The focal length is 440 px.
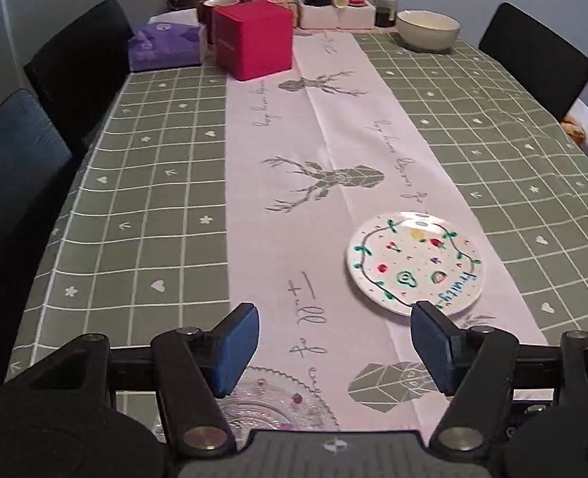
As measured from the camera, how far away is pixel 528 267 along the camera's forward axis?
44.4cm

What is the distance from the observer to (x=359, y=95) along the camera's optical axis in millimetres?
722

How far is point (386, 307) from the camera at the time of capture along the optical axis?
1.306 feet

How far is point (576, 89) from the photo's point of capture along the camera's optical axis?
0.641 meters

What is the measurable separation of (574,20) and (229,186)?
1.294 meters

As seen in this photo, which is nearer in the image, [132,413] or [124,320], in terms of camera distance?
[132,413]

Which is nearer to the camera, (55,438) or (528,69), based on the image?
(55,438)

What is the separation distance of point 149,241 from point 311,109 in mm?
356

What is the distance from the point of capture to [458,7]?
3.436 feet

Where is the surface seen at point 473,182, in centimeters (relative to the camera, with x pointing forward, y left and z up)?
(55.3, -24.3, 7.5)

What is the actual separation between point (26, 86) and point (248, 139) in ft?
3.029

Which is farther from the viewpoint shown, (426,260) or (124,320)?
(426,260)

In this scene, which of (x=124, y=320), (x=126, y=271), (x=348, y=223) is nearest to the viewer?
(x=124, y=320)

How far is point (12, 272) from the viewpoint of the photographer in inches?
16.45

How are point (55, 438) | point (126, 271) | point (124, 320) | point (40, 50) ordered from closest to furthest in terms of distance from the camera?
point (55, 438) < point (124, 320) < point (126, 271) < point (40, 50)

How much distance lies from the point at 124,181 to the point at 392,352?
0.399 meters

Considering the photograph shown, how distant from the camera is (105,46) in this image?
764mm

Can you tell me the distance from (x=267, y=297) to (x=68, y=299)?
211 millimetres

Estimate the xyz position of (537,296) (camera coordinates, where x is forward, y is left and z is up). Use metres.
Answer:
(0.413, -0.259, -0.066)

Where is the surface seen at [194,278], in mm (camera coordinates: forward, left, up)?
(437, 102, -40)

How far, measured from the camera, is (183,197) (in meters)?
0.524

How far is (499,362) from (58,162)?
63.2cm

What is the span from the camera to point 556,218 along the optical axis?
499mm
